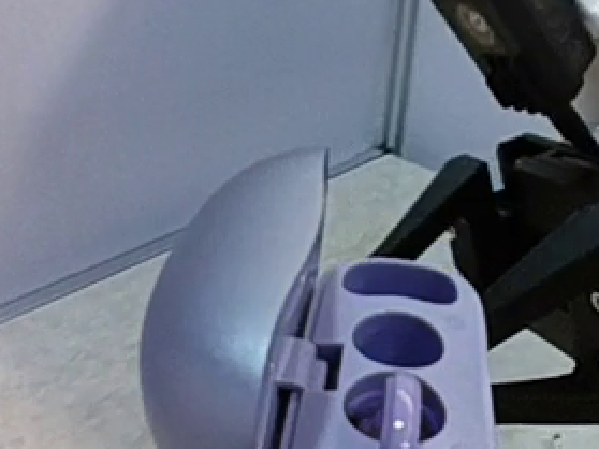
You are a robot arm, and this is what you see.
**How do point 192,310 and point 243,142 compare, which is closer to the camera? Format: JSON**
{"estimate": "point 192,310"}

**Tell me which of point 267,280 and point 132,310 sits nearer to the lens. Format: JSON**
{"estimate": "point 267,280"}

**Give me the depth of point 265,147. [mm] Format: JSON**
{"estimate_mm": 915}

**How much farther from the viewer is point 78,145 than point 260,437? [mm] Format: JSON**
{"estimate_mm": 628}

